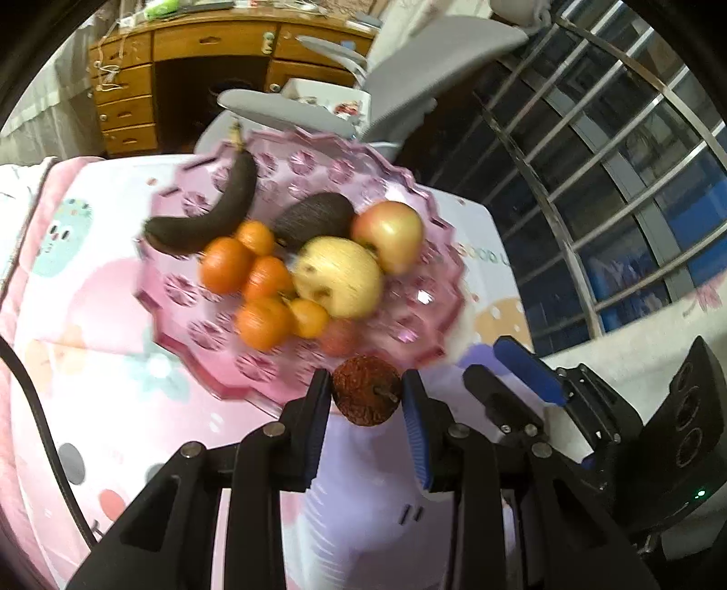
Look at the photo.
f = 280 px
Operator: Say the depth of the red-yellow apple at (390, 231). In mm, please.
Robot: 218
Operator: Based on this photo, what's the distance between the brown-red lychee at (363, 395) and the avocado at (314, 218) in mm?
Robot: 169
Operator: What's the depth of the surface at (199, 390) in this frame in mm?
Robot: 194
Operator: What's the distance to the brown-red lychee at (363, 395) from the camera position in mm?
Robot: 111
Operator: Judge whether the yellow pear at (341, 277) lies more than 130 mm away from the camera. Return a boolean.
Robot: true
